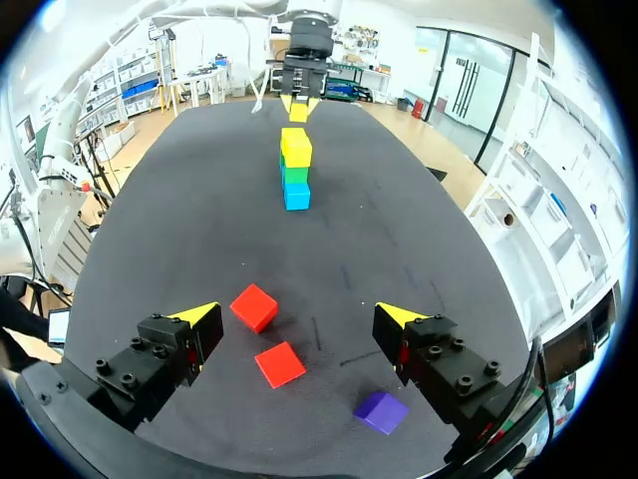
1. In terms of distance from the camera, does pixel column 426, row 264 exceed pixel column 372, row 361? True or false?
true
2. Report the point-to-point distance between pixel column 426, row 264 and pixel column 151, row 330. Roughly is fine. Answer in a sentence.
From pixel column 426, row 264 to pixel column 151, row 330 it is 0.29 meters.
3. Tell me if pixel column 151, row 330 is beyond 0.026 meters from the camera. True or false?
true
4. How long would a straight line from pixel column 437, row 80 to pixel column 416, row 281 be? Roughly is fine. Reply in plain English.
Straight-line distance, pixel column 437, row 80 to pixel column 416, row 281: 4.93 meters.
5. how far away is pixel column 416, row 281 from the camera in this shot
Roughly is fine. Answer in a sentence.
The camera sees pixel column 416, row 281 at a depth of 0.23 meters.
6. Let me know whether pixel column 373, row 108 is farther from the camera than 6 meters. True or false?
false
